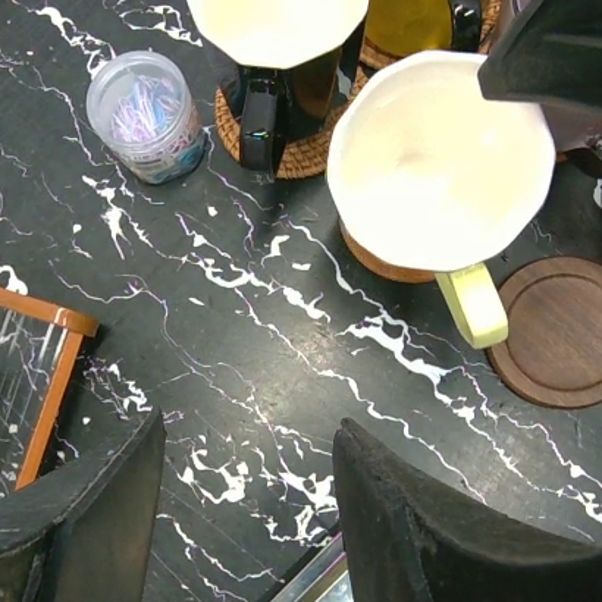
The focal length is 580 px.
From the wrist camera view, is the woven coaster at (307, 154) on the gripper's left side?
no

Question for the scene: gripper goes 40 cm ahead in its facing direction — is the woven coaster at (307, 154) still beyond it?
no

